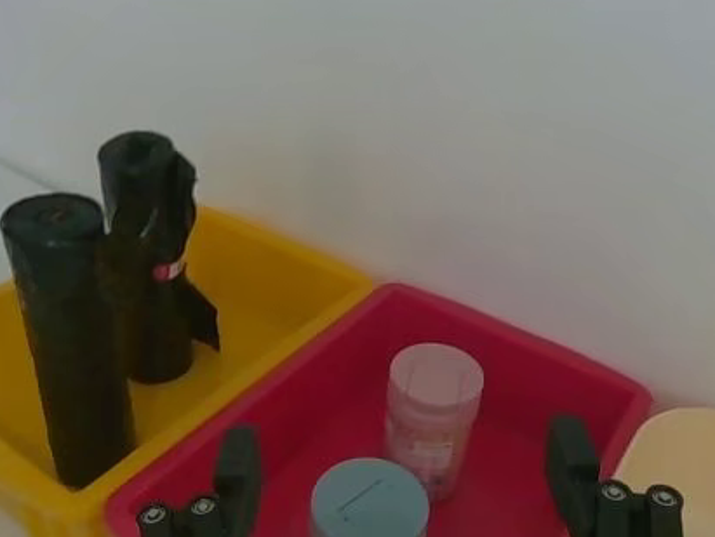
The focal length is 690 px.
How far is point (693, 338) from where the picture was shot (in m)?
0.37

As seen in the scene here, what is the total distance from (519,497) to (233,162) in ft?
1.02

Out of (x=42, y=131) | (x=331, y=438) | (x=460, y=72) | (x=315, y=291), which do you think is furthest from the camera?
(x=42, y=131)

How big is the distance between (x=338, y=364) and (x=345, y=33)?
201mm

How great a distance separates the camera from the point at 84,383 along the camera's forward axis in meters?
0.34

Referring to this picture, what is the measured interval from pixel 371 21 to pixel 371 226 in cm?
13.2

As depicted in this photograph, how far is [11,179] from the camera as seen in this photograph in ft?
2.24

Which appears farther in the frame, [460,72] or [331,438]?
[331,438]

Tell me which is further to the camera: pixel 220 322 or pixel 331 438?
pixel 220 322

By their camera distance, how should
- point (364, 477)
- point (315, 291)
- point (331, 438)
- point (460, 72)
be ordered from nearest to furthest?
point (364, 477), point (460, 72), point (331, 438), point (315, 291)

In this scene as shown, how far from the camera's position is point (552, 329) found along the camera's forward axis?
415 mm

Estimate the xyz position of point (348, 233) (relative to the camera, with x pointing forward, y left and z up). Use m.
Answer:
(0.480, 0.006, 0.024)

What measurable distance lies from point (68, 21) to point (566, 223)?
1.427 feet

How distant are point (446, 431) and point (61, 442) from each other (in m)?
0.20

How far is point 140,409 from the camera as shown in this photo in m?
0.43

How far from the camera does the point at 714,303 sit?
13.94 inches

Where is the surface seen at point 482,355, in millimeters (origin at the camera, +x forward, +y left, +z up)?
(428, -79, -55)

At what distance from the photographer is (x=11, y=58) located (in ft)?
2.08

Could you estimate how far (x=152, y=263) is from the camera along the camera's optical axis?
1.319 ft

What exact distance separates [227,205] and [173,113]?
0.08 meters

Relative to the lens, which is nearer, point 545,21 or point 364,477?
point 364,477

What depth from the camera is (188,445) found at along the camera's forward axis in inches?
12.66

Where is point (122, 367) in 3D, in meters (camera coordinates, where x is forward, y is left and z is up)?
(0.355, 0.122, -0.052)
